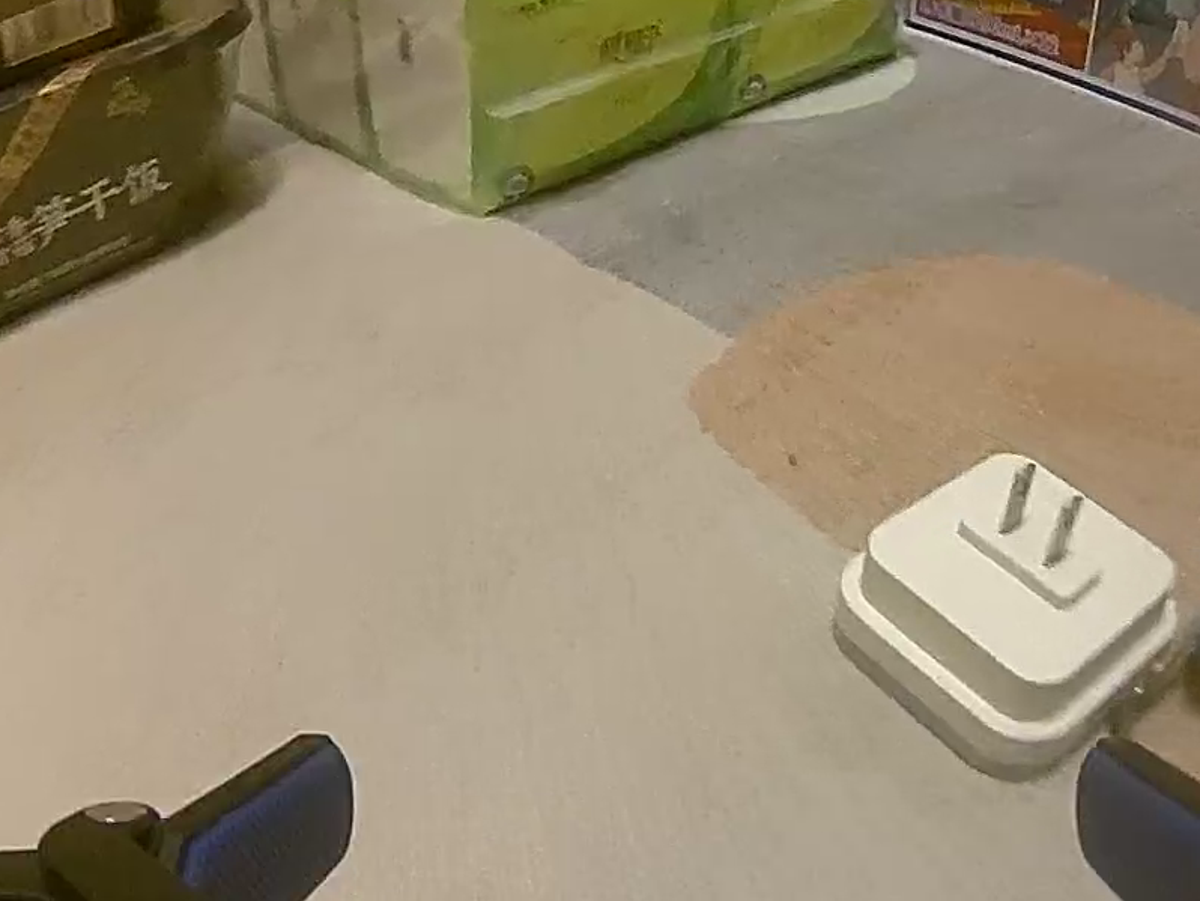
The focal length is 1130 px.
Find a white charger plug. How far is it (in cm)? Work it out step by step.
Location: (1002, 602)
Endpoints: (904, 510), (1113, 698)
Size in the image = √((1113 − 904)² + (698 − 510)²) = 281 px
Real size ≈ 6.1 cm
Depth = focal length × real size ÷ size in the image = 1130 × 6.1 ÷ 281 = 24.5 cm
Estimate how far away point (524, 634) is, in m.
0.252
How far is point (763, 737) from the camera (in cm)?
23.2
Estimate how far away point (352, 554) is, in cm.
27.0
